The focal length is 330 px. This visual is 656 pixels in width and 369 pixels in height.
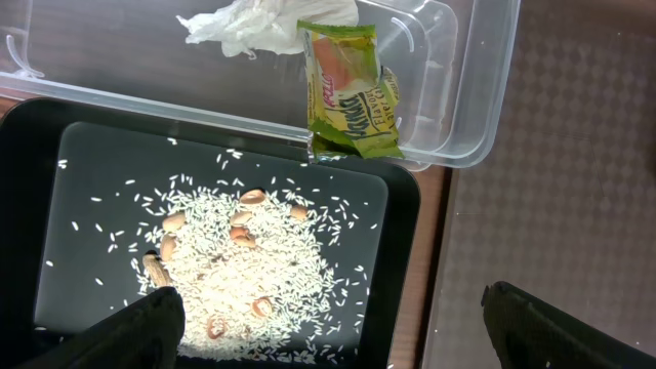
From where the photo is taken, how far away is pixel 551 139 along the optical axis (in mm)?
306

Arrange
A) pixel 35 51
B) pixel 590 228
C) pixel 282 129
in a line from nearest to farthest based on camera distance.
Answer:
pixel 282 129 < pixel 35 51 < pixel 590 228

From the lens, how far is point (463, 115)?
20.0cm

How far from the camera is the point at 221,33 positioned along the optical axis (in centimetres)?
21.0

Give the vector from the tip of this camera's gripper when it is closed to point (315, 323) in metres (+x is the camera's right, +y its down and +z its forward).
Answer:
(-0.012, 0.082, 0.182)

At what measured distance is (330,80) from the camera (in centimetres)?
19.3

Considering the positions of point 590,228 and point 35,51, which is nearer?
point 35,51

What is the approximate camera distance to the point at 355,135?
0.158 m

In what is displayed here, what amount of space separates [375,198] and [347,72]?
11.5 centimetres

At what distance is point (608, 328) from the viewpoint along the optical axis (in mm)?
334

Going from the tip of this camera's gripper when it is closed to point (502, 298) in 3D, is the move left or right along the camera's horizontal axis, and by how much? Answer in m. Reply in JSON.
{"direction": "right", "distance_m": 0.047}

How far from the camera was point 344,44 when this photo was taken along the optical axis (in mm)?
210

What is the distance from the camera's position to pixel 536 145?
0.994 ft

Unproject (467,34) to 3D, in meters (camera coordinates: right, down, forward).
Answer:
(0.115, -0.126, 0.276)

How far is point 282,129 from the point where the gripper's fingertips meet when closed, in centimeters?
9.4

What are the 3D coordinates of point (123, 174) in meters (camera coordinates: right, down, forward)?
(-0.151, -0.008, 0.242)

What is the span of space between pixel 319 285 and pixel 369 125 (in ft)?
0.528

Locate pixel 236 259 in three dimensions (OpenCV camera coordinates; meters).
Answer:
(-0.073, 0.058, 0.258)

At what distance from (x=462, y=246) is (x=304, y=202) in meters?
0.148

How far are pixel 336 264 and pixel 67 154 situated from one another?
0.216 meters

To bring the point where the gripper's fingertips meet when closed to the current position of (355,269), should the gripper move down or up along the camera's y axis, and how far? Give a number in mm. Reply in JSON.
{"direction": "down", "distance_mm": 37}

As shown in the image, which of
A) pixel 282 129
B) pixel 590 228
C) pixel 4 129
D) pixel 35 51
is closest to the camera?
pixel 282 129

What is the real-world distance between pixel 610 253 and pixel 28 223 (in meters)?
0.498

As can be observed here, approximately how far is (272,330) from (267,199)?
0.107 meters

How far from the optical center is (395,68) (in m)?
0.273

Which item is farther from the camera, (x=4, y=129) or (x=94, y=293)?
(x=94, y=293)

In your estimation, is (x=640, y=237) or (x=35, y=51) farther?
(x=640, y=237)
